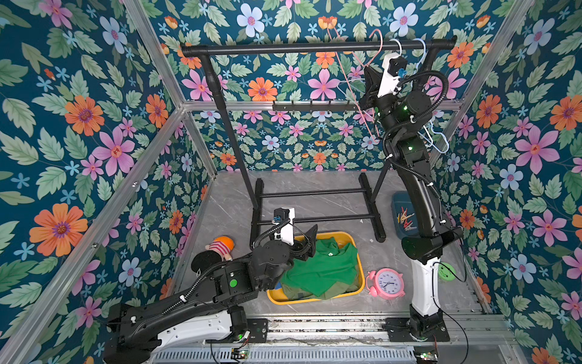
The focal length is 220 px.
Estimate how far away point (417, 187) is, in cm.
52.9
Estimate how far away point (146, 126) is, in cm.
77.5
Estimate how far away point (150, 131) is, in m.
0.801
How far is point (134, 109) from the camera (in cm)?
72.6
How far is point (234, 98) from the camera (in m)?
0.940
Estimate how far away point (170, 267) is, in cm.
90.9
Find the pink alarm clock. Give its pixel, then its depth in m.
(381, 283), 0.831 m
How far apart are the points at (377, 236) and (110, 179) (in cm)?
95.3
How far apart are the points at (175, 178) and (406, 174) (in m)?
0.908
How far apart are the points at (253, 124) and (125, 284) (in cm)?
76.7
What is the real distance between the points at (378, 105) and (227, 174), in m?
0.938
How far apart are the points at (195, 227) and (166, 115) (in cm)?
51.0
